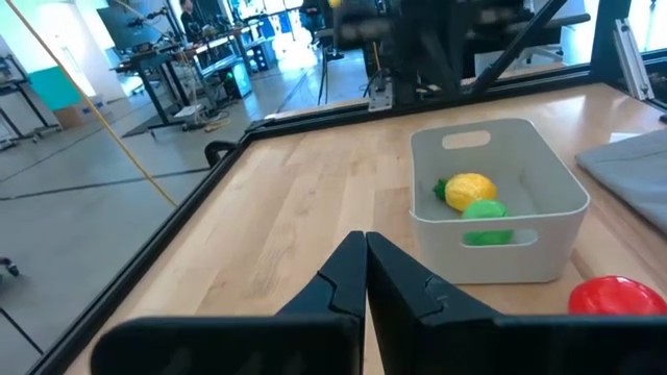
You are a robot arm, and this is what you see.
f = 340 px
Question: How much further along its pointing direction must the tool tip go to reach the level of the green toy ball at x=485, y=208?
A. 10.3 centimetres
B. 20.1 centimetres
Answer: B

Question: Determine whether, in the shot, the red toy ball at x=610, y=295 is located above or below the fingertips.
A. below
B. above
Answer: A

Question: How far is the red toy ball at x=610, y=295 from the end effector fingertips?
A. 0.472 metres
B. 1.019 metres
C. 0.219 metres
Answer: C

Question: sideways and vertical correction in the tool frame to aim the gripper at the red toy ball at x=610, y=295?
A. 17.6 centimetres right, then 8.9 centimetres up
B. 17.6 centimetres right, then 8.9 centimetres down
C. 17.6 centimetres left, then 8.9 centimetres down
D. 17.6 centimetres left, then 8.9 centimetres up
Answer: B

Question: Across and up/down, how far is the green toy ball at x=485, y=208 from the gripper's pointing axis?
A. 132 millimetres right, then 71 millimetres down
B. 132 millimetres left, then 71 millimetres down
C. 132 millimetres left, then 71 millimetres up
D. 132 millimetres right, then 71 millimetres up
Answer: A

